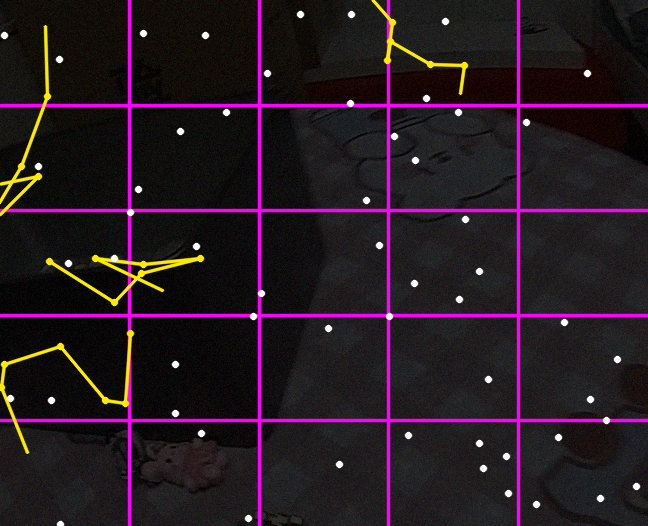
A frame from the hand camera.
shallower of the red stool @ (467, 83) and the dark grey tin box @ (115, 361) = the dark grey tin box
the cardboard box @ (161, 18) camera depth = 918 mm
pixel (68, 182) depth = 224 mm
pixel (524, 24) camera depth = 1423 mm
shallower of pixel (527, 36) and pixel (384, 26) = pixel (527, 36)
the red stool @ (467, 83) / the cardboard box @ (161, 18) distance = 704 mm
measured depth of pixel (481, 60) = 1296 mm
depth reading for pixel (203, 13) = 914 mm
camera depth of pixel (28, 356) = 148 mm
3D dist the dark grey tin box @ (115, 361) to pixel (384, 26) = 1612 mm
